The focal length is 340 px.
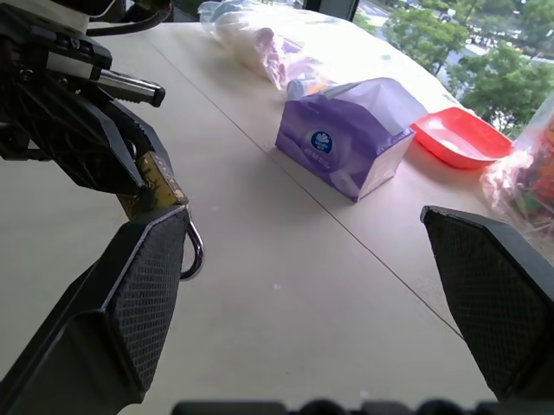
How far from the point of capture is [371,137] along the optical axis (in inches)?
13.95

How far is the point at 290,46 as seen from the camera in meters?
0.543

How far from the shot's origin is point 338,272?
302 millimetres

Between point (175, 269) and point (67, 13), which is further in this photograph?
point (67, 13)

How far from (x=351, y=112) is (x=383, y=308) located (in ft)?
0.671

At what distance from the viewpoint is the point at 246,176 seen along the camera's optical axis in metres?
0.380

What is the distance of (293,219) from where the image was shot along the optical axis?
0.344m

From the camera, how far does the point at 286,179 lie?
1.277ft

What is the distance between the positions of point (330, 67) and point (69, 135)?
463mm

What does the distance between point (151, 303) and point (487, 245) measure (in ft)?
0.241

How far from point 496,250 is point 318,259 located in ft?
0.795

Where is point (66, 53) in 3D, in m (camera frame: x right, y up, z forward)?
(-0.087, 0.064, 0.141)

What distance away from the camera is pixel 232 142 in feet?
1.393

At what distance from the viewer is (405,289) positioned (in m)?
0.300

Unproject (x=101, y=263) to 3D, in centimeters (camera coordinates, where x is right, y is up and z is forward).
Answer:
(-3.4, -1.1, 6.7)

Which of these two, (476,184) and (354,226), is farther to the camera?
(476,184)

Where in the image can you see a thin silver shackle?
[196,251]
